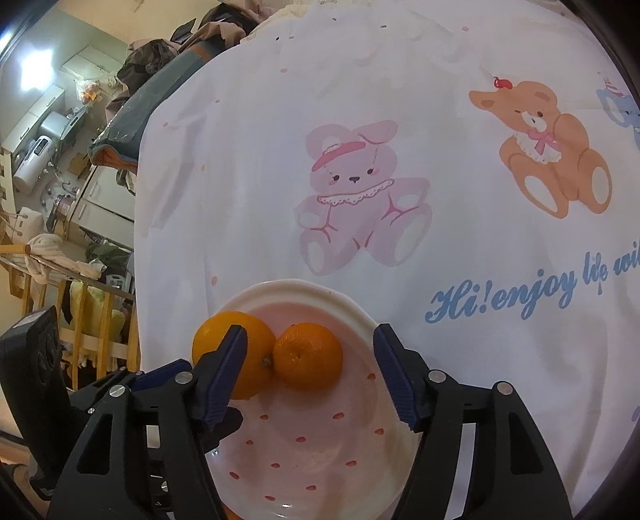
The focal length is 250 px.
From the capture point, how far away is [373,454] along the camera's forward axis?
0.375 feet

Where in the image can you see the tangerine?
(308,356)

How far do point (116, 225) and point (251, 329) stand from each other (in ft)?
8.077

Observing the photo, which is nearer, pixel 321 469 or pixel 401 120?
pixel 321 469

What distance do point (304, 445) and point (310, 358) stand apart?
0.249ft

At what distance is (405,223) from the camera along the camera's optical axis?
0.150 metres

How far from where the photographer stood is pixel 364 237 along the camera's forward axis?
0.166m

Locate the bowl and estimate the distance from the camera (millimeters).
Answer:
(304, 290), 161 millimeters

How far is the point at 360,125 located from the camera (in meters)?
0.197

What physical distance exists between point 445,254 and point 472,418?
0.302ft

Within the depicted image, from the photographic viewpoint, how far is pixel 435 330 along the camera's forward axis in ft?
0.389

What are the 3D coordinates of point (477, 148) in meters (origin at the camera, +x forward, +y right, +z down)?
(0.127, 0.115, -0.081)

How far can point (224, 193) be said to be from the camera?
0.269m

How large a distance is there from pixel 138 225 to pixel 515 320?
1.522 ft

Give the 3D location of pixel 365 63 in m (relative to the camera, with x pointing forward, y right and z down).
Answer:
(0.217, 0.066, -0.244)

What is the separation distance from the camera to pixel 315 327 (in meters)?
0.146

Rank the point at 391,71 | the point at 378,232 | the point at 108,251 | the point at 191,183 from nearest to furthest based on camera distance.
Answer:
the point at 378,232 < the point at 391,71 < the point at 191,183 < the point at 108,251

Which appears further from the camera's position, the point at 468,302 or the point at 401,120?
the point at 401,120

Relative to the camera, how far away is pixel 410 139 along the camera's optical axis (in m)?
0.163
